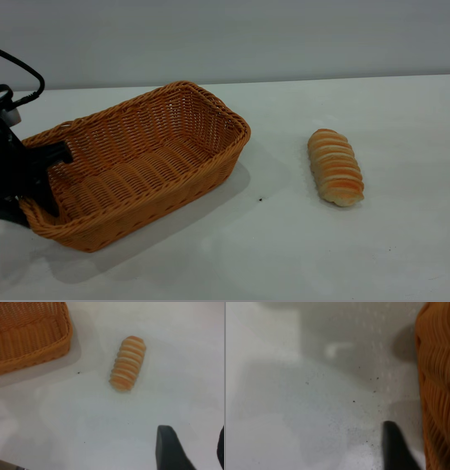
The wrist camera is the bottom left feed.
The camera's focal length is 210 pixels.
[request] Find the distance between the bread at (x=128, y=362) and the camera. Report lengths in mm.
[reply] 496mm.
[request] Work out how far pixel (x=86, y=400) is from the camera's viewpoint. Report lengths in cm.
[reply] 50.8cm.
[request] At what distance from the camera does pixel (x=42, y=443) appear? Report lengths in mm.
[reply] 475mm.
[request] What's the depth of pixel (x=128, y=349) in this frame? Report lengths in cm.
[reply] 51.2cm.
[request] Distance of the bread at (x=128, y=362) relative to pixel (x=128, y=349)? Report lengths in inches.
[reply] 1.5in.
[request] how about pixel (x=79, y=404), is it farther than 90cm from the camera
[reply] No.
